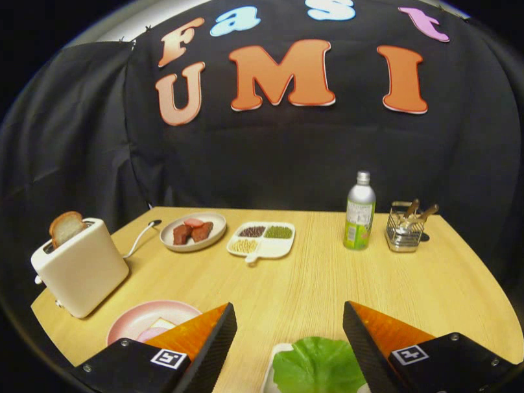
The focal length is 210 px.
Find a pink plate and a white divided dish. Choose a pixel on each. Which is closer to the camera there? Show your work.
Pink plate: at (175, 310), depth ≈ 29.5 cm
White divided dish: at (273, 248), depth ≈ 47.7 cm
Comparison: 29.5 < 47.7
Closer: pink plate
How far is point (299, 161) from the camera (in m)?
0.708
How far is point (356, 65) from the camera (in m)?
0.473
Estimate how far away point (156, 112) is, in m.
0.756
